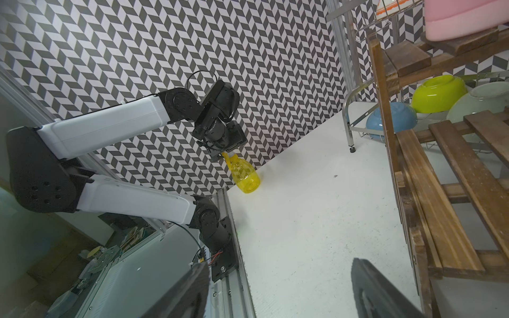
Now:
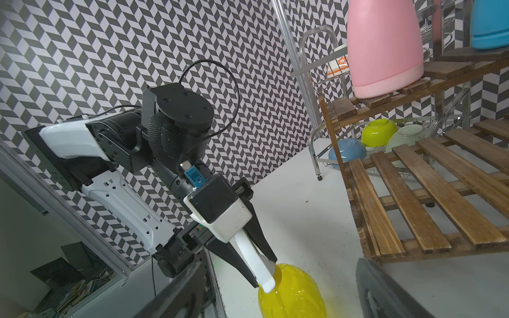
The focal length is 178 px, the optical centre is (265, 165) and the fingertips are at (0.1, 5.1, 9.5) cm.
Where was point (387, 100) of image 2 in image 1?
[491, 38]
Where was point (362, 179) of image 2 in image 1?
[416, 158]
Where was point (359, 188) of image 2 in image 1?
[411, 171]
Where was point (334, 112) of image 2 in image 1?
[391, 64]
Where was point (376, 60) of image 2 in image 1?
out of view
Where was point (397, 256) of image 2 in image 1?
[468, 273]
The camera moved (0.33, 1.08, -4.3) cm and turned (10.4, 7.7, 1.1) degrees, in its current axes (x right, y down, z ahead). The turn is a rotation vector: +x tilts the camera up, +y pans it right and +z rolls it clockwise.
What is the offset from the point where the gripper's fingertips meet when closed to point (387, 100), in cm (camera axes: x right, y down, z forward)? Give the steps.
Match in image 1: (491, 38)
Lens distortion: small
Corrected for the turn = (491, 38) rotated by (-10.4, -7.7, -1.1) degrees = (419, 91)
Disparity in x = 419 - 387 = 32 px
Pixels from centre = 419 - 265 = 154 px
Depth = (focal length * move right - pixels from centre * move ahead) / disparity = (178 * 0.33 - 154 * (-4.3)) / 32 = (58.74 - (-662.2)) / 32 = 720.94 / 32 = 22.5 cm
Right of the camera ~ 15.4 cm
Down from the camera ~ -7.8 cm
From the fingertips = (right, down, depth) - fingertips = (15.4, -7.8, 22.5) - (0.1, 5.1, 9.5) = (15.3, -12.9, 13.0) cm
Between the fingers? no
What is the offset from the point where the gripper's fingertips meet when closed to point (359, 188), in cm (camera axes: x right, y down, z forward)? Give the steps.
Match in image 1: (411, 171)
Lens distortion: small
Corrected for the turn = (411, 171) rotated by (-10.4, -7.7, -1.1) degrees = (378, 199)
Disparity in x = 378 - 359 = 19 px
Pixels from centre = 378 - 265 = 113 px
Depth = (focal length * move right - pixels from centre * move ahead) / disparity = (178 * 0.33 - 113 * (-4.3)) / 19 = (58.74 - (-485.9)) / 19 = 544.64 / 19 = 28.7 cm
Right of the camera ~ 15.1 cm
Down from the camera ~ 3.4 cm
From the fingertips = (right, down, depth) - fingertips = (15.1, 3.4, 28.7) - (0.1, 5.1, 9.5) = (15.0, -1.7, 19.2) cm
Between the fingers? no
